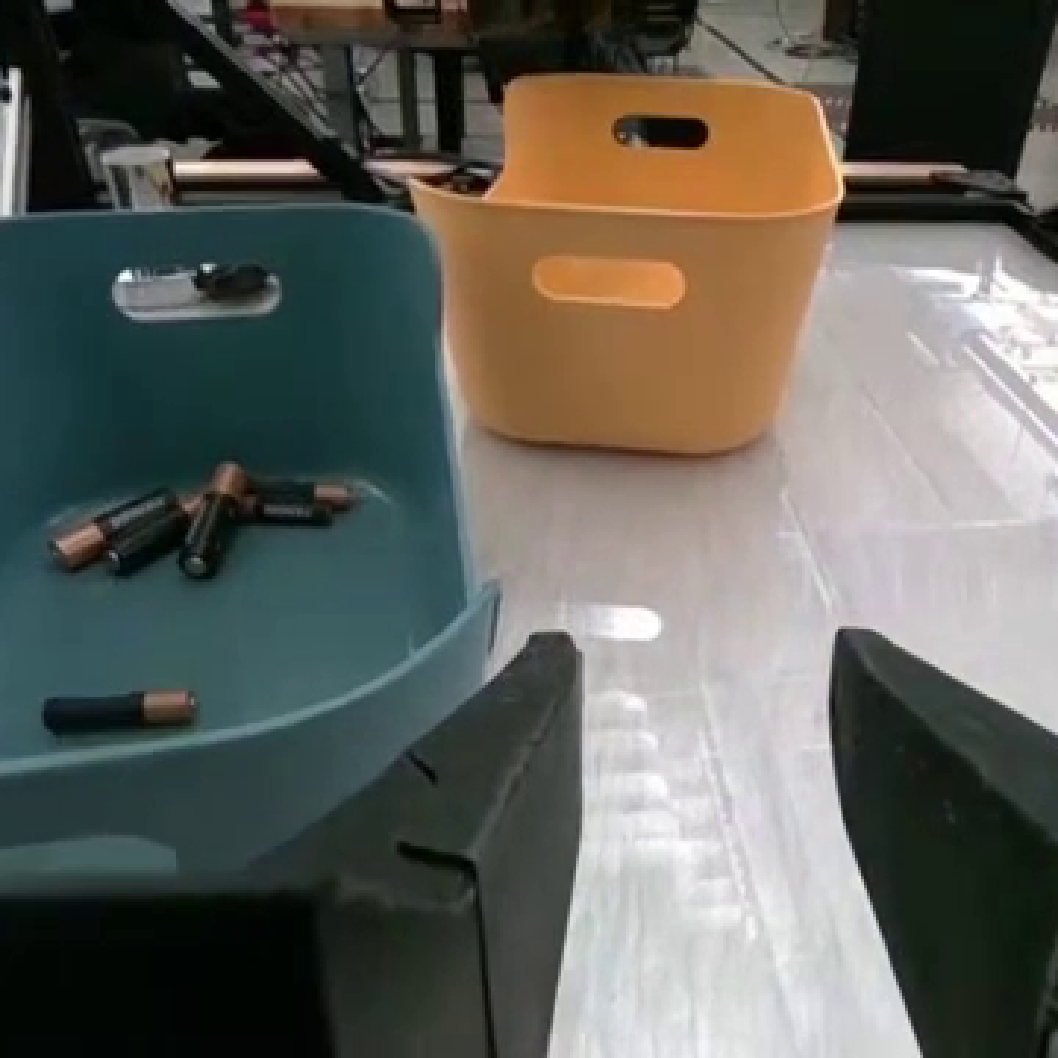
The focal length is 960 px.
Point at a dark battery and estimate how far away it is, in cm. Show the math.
Pixel: (130, 709)
Edge pixels: (42, 717), (194, 706)
Apparent size = √((194 − 42)² + (717 − 706)²) = 152 px
Real size ≈ 4.6 cm
Depth = focal length × real size ÷ apparent size = 960 × 4.6 ÷ 152 = 29.1 cm
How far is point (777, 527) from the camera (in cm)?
40.1
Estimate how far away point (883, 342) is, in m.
0.55
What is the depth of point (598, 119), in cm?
49.8
